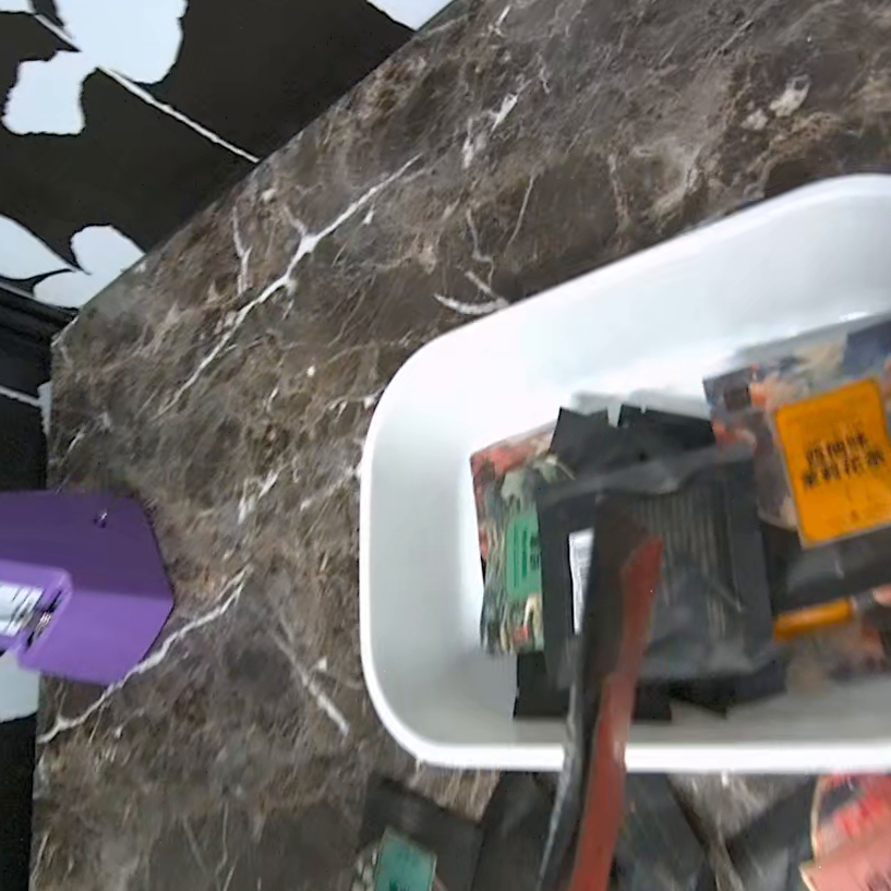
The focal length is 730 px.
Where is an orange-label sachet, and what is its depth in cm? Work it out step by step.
Position in the image: (846, 456)
Opposite edges: (824, 394), (862, 534)
Size in the image = √((862 - 824)² + (534 - 394)²) = 145 px
Real size ≈ 4.9 cm
Depth = focal length × real size / size in the image = 730 × 4.9 / 145 = 24.7 cm
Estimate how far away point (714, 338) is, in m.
0.295
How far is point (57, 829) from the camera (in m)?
0.559
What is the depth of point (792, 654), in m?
0.268
